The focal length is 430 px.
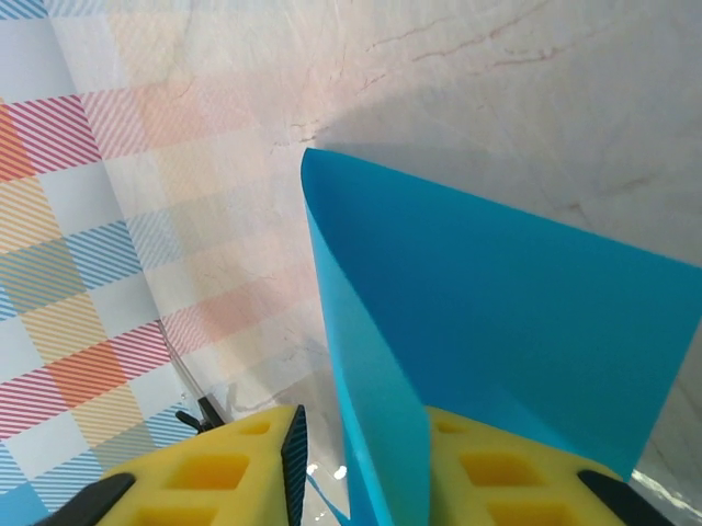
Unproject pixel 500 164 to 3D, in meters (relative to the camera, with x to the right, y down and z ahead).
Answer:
(0.028, -0.018, 0.078)

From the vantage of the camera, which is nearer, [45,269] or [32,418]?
[45,269]

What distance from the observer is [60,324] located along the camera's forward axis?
0.61 metres

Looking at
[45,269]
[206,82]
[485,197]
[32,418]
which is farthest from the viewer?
[32,418]

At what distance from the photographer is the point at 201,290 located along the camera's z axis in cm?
32.7

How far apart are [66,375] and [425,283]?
0.71 m

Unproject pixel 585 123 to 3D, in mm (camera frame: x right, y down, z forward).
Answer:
(35, -21, 63)

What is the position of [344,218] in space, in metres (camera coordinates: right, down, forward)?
(0.000, -0.011, 0.108)

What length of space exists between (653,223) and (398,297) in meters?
0.05

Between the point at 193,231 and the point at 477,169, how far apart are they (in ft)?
0.77

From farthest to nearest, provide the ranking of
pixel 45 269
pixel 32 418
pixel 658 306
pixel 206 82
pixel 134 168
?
1. pixel 32 418
2. pixel 45 269
3. pixel 134 168
4. pixel 206 82
5. pixel 658 306

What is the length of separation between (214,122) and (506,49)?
0.14 m

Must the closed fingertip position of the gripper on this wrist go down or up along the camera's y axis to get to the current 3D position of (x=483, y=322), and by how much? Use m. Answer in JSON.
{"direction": "up", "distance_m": 0.023}

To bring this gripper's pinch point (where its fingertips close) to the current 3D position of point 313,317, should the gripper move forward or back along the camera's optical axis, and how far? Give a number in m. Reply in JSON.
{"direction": "forward", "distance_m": 0.079}

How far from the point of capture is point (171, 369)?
28.91 inches

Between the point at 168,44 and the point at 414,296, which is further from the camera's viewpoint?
the point at 168,44

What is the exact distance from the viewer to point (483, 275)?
8.6 cm

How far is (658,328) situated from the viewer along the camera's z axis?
64mm

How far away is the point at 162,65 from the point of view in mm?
212

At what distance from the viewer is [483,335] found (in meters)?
0.09

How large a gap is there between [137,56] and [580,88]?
0.831 ft

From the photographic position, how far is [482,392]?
96mm

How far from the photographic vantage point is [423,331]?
10.1cm

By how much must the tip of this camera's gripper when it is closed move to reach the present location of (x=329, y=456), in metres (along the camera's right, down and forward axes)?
(-0.010, 0.063, 0.127)

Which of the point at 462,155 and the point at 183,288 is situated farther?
the point at 183,288

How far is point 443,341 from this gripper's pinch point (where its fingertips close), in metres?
0.03
